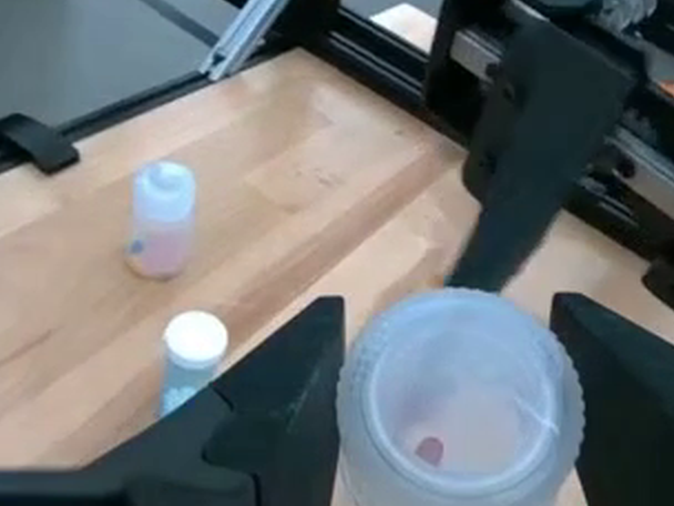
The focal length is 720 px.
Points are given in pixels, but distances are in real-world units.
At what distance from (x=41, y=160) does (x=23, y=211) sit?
0.040 metres

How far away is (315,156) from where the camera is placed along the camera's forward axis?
0.528 metres

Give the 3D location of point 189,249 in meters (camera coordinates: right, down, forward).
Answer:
(-0.087, -0.003, 0.433)

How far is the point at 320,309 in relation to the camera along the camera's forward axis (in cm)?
10.0

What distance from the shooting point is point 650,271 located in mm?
185

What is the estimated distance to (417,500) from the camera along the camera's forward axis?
0.090 metres

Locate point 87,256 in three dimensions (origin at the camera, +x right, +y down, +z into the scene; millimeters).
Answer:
(-139, 1, 409)

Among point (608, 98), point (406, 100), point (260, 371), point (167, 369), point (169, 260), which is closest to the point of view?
point (260, 371)

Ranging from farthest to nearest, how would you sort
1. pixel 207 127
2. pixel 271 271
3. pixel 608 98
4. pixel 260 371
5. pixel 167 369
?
pixel 207 127, pixel 271 271, pixel 167 369, pixel 608 98, pixel 260 371

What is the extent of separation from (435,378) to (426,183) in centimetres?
45.5

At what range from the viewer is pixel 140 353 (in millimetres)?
374

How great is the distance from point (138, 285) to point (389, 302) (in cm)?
14.7

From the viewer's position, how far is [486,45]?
7.09 inches

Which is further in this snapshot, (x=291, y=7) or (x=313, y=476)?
(x=291, y=7)

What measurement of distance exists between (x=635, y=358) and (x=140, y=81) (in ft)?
6.805

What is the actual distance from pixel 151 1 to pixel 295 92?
1996 mm

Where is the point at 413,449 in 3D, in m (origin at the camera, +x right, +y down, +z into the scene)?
(0.010, 0.025, 0.093)

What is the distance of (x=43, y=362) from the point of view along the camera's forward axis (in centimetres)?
35.6

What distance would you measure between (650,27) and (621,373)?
3.522 m

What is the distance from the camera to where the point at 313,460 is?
81 millimetres

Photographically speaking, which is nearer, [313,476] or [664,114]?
[313,476]

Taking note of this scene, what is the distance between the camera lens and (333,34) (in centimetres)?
63.2
